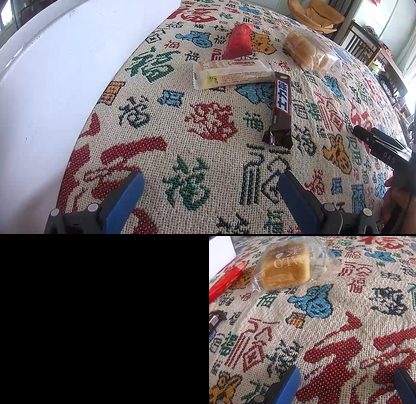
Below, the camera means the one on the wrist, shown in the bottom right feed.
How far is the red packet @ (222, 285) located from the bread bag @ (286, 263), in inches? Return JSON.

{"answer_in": 5.9}

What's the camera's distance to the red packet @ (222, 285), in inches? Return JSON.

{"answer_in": 9.3}

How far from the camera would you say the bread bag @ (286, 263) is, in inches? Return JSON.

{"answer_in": 7.1}

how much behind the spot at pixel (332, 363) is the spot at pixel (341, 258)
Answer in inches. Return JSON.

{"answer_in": 5.1}

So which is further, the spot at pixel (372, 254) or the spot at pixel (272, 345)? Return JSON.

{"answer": "spot at pixel (372, 254)"}

